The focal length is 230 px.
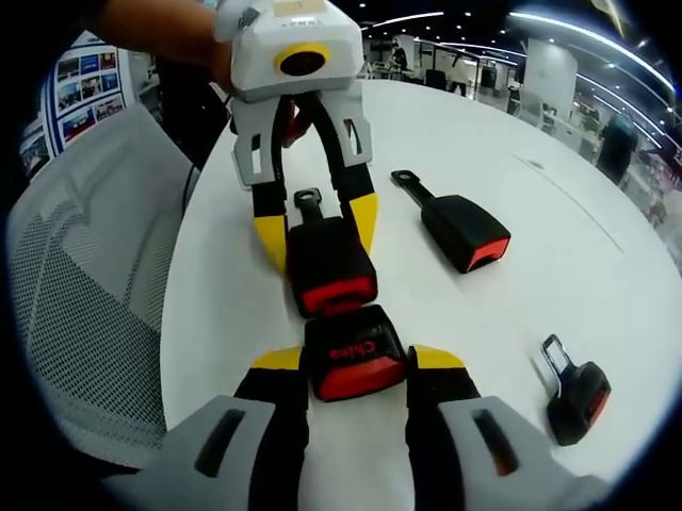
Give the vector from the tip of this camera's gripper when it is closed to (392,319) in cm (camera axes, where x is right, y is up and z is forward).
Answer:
(2.6, 1.7, 1.7)

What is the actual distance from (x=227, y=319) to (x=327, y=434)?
10.4 centimetres

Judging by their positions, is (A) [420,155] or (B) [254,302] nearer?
(B) [254,302]

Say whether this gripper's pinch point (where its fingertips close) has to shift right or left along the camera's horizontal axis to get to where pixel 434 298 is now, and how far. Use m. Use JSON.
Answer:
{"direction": "right", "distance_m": 0.059}

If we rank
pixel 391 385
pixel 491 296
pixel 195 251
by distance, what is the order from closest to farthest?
pixel 391 385, pixel 491 296, pixel 195 251

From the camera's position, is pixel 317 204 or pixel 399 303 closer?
pixel 399 303

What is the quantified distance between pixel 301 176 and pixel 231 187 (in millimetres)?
101

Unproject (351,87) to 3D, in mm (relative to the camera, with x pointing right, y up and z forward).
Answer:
(2, 113, 124)

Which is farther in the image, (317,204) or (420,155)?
(420,155)

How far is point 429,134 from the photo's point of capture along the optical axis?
381 mm

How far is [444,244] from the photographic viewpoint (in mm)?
173

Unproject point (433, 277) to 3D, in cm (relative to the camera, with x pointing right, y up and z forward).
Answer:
(6.6, -1.9, 16.5)

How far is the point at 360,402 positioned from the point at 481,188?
11.12 inches

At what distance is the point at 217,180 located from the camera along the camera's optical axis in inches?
11.70

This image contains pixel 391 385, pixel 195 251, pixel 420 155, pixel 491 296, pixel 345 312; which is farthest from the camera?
pixel 420 155

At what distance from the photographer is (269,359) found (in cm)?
8.8

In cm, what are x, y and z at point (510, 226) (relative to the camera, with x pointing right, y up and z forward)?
(18.5, 3.0, 20.5)

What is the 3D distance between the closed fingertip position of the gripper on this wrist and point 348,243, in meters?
0.071

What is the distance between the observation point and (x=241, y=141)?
0.117 meters

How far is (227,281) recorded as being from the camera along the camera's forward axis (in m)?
0.166

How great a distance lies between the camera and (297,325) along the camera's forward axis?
142 millimetres

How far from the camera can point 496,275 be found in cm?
16.3

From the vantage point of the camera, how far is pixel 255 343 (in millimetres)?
132

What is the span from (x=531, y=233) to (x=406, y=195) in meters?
0.160

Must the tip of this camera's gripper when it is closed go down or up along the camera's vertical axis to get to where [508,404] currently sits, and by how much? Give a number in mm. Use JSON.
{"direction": "down", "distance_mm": 36}

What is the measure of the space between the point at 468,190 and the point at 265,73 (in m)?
0.258

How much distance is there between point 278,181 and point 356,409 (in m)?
0.146
